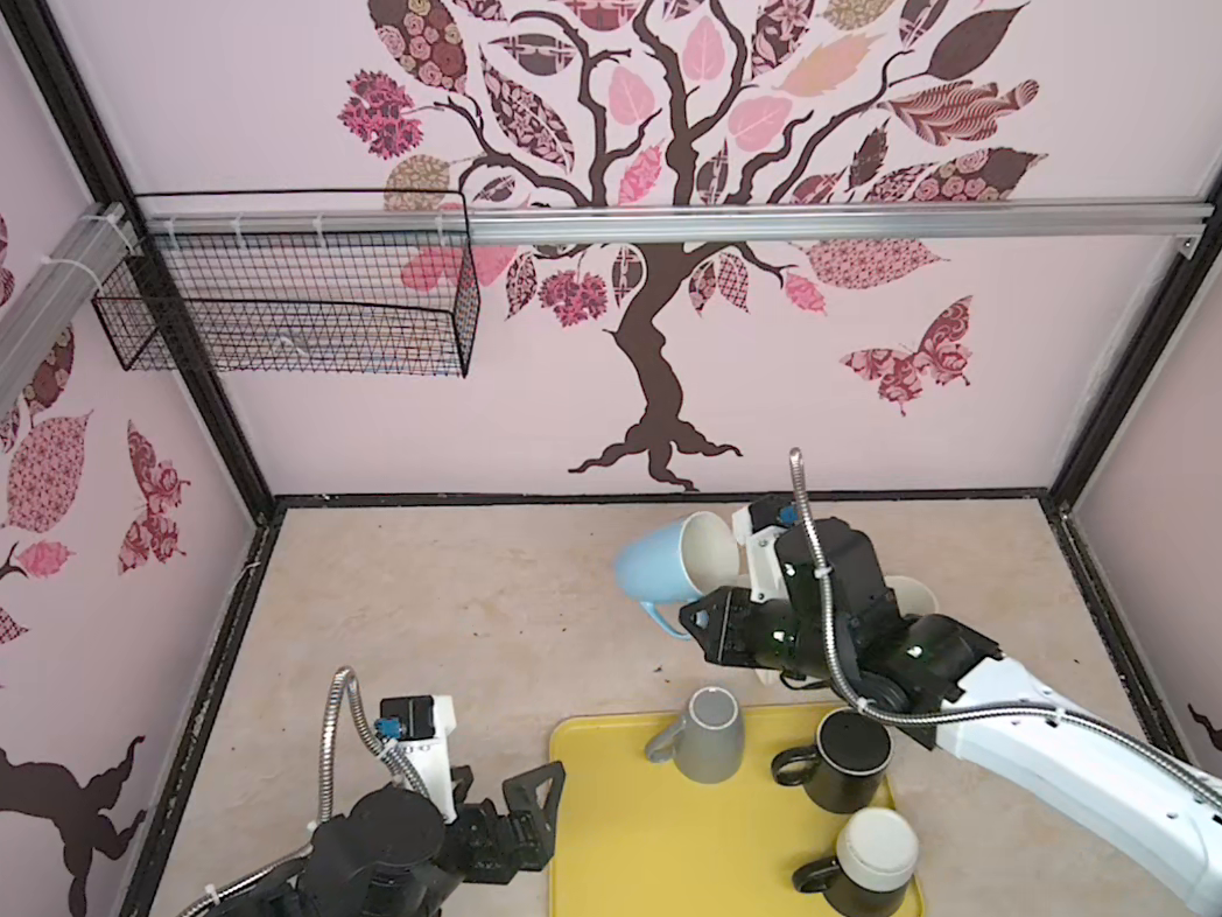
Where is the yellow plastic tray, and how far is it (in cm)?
(646, 853), 91.3 cm
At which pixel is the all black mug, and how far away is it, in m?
(844, 769), 0.857 m
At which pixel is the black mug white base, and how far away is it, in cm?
(876, 858), 79.2 cm
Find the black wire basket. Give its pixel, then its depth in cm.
(271, 272), 96.1 cm
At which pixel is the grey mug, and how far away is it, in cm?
(704, 743), 92.5 cm
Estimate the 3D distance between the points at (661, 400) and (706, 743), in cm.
49.3
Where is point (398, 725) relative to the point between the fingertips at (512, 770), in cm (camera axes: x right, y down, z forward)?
-6.4, -5.7, -11.1
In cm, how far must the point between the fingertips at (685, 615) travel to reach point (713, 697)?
14.7
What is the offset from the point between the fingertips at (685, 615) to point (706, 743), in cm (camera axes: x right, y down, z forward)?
3.2, 14.6, 13.1
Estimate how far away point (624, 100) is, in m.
0.863
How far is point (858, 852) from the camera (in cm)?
79.7
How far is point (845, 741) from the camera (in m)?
0.876
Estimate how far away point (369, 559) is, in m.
1.157
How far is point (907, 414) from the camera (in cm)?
119.7
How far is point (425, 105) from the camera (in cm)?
86.0
